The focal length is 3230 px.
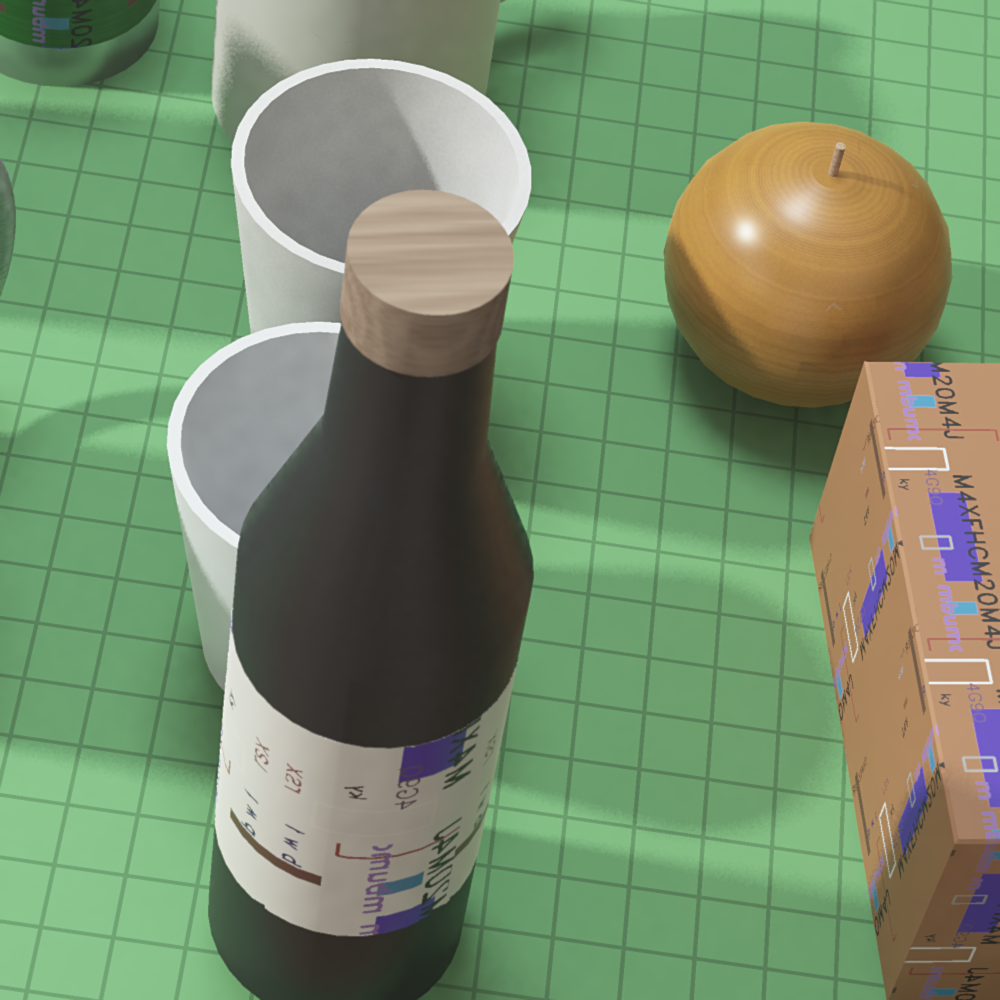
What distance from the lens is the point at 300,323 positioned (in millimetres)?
765

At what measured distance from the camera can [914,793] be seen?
29.00 inches

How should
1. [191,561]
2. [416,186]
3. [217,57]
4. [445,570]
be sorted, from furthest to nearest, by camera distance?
[217,57] > [416,186] > [191,561] > [445,570]

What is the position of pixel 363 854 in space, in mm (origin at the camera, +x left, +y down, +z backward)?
(29, 75, -682)

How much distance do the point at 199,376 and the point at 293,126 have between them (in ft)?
0.294

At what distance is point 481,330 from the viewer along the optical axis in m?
0.577

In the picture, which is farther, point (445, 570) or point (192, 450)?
point (192, 450)

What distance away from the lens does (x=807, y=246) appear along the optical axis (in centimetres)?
81.8

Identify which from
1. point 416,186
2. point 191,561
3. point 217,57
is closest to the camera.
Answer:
point 191,561

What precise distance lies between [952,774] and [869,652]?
7.0cm

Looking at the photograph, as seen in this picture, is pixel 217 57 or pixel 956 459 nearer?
pixel 956 459

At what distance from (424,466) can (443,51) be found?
287 millimetres

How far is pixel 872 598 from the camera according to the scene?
77.6 cm

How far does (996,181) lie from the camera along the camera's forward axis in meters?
0.930

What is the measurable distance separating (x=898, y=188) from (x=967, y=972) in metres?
0.206

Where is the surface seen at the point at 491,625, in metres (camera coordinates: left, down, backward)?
(0.002, 0.025, -0.636)

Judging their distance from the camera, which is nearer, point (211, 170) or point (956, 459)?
point (956, 459)

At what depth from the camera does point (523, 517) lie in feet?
2.743

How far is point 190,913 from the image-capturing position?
0.754m

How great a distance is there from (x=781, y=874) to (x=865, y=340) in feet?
0.464

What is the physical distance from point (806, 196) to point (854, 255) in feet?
0.065

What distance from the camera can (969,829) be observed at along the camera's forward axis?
27.76 inches

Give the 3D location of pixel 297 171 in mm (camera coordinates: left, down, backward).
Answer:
(51, -84, -822)
